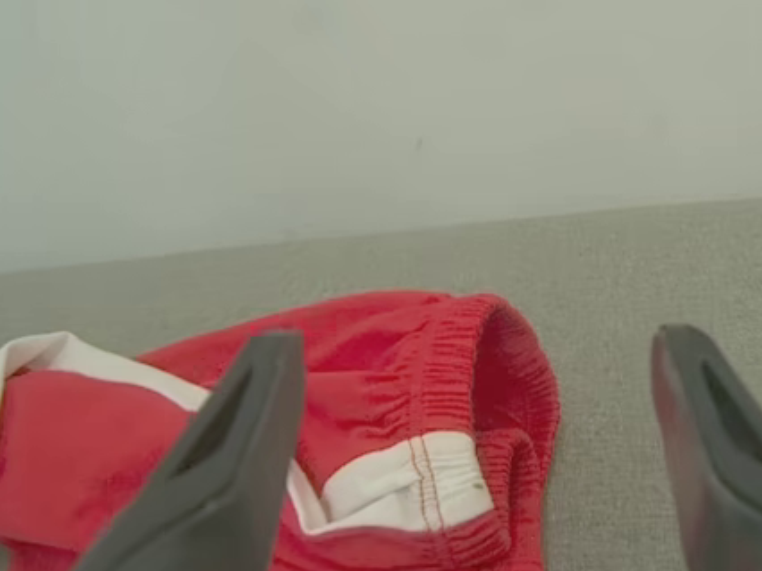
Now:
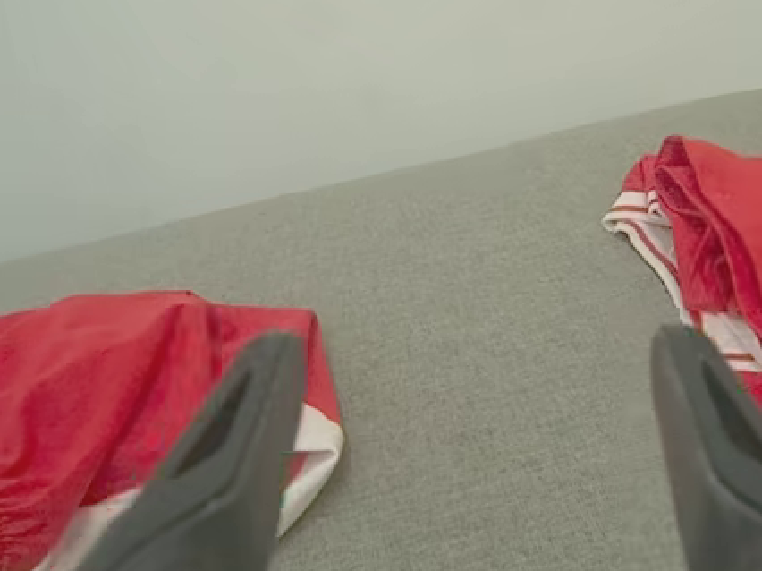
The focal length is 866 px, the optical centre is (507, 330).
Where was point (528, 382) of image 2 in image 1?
out of view
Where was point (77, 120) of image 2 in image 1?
[387, 111]
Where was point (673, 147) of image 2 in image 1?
out of view
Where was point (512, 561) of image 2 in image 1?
out of view
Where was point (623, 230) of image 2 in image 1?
out of view
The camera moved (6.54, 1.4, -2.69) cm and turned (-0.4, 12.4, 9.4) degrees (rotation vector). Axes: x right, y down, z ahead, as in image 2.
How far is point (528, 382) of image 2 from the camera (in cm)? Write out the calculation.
Match in image 1: out of view, so can't triangulate
Estimated depth ≈ 32.3 cm
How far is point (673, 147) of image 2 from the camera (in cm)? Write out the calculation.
Match in image 1: out of view, so can't triangulate
Estimated depth ≈ 37.9 cm
